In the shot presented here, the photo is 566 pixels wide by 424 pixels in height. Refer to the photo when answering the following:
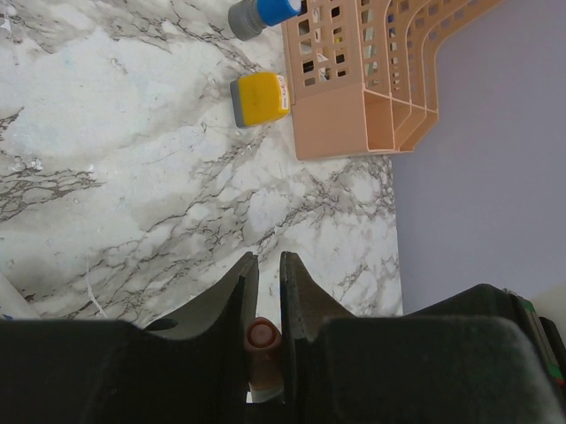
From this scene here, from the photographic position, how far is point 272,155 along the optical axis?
37.1 cm

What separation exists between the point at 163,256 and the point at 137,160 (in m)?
0.073

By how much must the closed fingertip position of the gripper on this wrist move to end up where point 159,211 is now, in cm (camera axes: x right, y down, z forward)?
(-8.8, -2.2, 11.1)

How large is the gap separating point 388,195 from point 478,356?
0.646m

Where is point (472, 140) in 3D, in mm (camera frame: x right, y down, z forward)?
(325, -133, 601)

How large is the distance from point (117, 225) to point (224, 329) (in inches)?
7.57

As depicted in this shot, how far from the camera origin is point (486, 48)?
0.564 metres

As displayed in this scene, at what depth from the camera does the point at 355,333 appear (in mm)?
34

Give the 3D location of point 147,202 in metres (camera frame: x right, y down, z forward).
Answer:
(-0.101, -0.010, 0.252)

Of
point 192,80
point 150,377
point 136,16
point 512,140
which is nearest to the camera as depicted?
point 150,377

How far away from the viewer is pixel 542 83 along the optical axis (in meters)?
0.531

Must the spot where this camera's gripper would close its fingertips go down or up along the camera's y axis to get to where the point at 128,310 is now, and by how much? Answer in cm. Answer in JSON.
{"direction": "down", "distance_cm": 4.7}

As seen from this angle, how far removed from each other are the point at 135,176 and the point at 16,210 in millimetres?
75

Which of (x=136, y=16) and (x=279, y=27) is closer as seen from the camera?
(x=136, y=16)

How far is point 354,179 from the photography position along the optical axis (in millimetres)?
531

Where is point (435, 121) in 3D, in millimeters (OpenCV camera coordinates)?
(260, -166, 601)

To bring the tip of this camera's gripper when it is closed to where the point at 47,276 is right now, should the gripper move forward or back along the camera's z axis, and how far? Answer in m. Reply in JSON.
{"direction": "forward", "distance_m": 0.050}

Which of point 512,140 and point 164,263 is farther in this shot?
point 512,140

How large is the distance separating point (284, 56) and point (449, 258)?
1.598 ft

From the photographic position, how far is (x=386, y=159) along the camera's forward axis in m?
0.647

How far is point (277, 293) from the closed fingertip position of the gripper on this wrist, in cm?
23.1

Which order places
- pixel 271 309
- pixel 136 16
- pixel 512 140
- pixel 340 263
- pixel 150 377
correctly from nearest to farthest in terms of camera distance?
1. pixel 150 377
2. pixel 136 16
3. pixel 271 309
4. pixel 340 263
5. pixel 512 140

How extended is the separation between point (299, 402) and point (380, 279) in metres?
0.575

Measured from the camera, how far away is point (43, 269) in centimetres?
19.8

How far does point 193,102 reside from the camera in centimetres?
28.7

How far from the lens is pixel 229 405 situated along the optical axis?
0.075 m

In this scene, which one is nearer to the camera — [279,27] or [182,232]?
[182,232]
